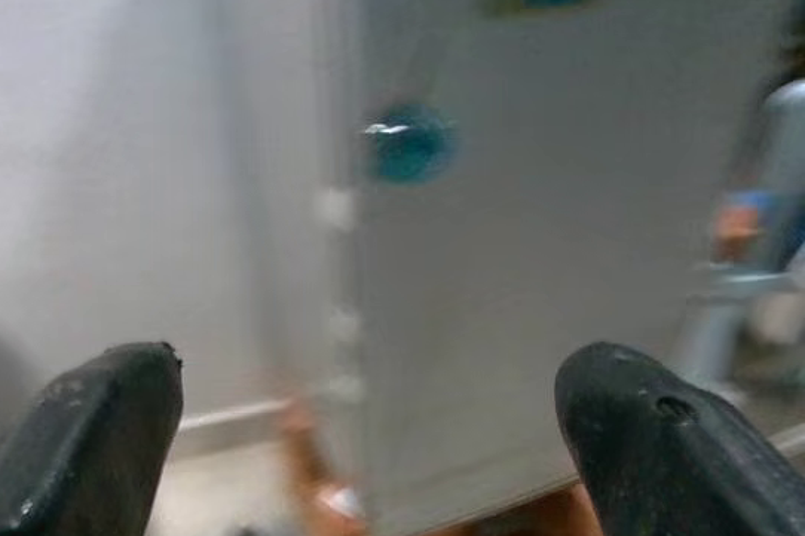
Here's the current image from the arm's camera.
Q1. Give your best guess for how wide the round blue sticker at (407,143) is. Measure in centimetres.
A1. 6.8 cm

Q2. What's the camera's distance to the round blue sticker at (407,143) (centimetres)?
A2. 47.0 cm

